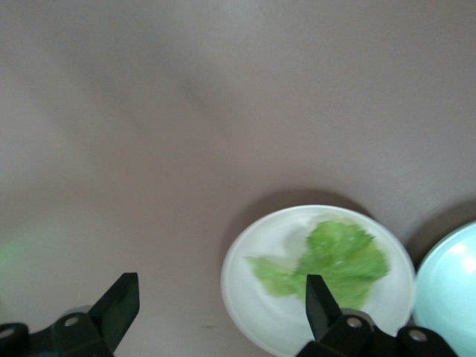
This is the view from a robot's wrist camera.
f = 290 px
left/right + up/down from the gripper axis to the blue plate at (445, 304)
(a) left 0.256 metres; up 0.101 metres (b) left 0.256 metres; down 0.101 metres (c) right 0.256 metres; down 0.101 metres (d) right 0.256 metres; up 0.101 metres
c
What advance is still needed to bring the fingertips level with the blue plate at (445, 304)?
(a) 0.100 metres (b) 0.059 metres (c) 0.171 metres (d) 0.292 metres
c
